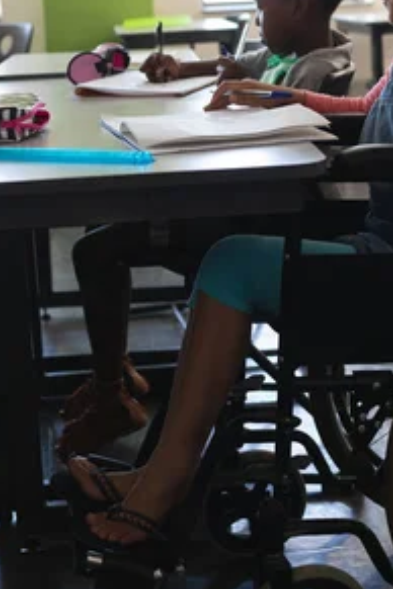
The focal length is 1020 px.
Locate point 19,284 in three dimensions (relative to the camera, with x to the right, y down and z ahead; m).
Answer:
(-0.31, -0.02, 1.78)

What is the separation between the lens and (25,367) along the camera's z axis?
5.87 ft

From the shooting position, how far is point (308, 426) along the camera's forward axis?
221 centimetres

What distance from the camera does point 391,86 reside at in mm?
1488

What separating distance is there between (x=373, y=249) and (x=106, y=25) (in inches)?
177

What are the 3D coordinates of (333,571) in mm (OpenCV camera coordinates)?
(176, 352, 1340)

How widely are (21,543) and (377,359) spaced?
0.81 m

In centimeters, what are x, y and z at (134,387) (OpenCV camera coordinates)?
(-13, 20, 228)

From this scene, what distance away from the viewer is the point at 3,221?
3.74 feet

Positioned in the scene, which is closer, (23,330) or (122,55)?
(23,330)

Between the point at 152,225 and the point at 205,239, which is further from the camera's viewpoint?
the point at 205,239

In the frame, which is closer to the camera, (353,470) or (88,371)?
(353,470)

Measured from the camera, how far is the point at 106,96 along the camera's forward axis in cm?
195

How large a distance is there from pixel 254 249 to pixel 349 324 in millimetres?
164

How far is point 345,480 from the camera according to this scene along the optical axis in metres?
1.45

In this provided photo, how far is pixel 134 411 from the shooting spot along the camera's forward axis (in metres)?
2.16

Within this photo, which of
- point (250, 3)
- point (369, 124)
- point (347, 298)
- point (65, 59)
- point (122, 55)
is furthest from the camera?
point (250, 3)

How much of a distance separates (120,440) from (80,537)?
31.0 inches

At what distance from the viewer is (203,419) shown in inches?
53.9

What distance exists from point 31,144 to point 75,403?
939mm

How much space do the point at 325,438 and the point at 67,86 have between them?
916 millimetres

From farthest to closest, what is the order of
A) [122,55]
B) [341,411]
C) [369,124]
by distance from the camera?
[122,55], [341,411], [369,124]

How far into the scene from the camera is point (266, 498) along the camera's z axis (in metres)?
1.32
